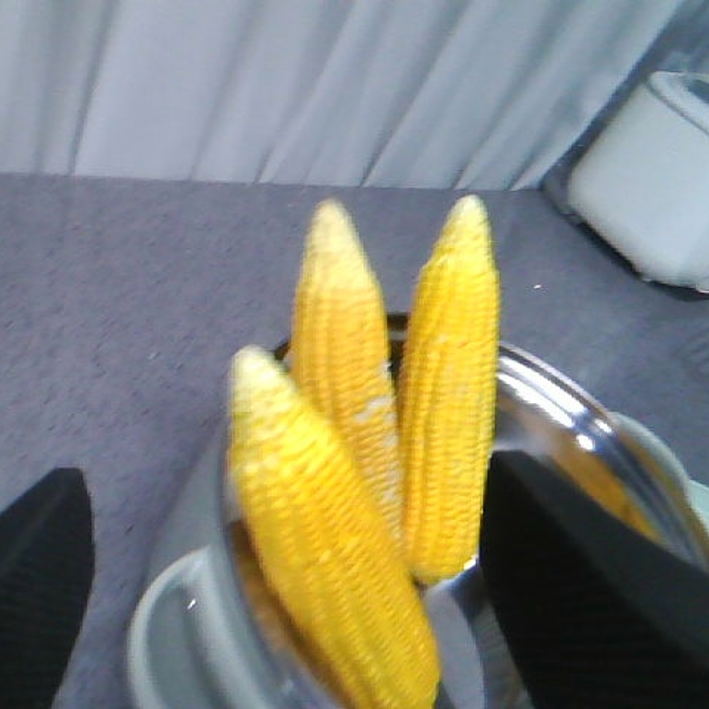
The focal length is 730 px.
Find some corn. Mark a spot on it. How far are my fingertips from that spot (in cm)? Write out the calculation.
Where the fingertips would meet: at (288, 507), depth ≈ 12.0 cm
Corn: at (334, 569), depth ≈ 24.7 cm
Forward = object depth - fingertip depth = 24.7 - 12.0 = 12.7 cm
Right of the fingertips ≈ 1.6 cm
Down from the fingertips ≈ 5.2 cm
Distance = √(forward² + right² + down²) = √(12.7² + 1.6² + 5.2²) = 13.8 cm
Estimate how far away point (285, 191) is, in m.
0.720
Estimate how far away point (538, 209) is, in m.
0.886
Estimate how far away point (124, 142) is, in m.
0.612
